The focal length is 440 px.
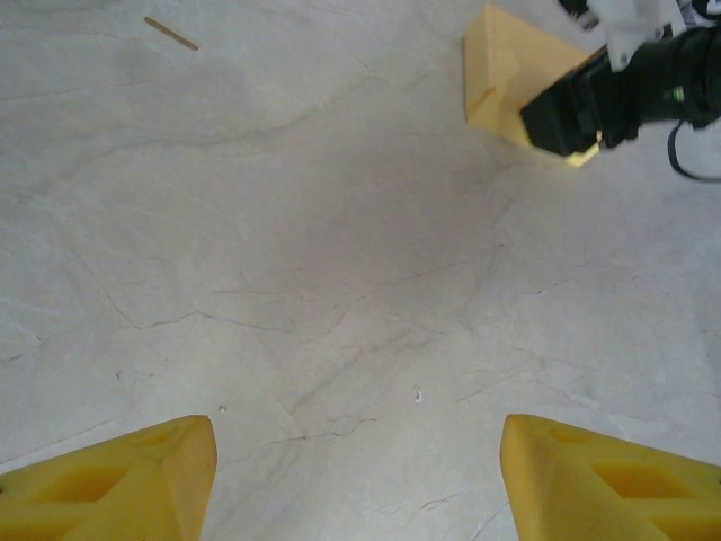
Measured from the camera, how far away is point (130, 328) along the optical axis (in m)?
0.255

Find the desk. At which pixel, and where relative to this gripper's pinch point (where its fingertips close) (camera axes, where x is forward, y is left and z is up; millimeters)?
(283, 225), offset (220, 51, 68)

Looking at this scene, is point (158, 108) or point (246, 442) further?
point (158, 108)

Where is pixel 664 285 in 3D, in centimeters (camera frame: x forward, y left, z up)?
(47.4, -33.6, -1.5)

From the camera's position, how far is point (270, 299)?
0.294 metres

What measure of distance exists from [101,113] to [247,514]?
0.866 ft

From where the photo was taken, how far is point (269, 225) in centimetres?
30.8

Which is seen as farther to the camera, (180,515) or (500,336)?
(500,336)

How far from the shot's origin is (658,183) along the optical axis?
52.7cm

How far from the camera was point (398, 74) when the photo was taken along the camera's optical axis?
15.76 inches

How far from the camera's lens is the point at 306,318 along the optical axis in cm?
30.1

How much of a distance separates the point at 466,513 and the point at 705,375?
333mm

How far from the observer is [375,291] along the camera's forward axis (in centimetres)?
32.8

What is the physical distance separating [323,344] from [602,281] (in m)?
0.301

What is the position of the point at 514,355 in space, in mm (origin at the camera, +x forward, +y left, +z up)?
(364, -132, -69)

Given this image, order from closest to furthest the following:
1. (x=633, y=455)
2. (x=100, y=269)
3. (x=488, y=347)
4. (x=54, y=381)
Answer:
(x=633, y=455) → (x=54, y=381) → (x=100, y=269) → (x=488, y=347)

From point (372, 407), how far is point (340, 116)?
0.228m

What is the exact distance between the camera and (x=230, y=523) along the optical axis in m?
0.247
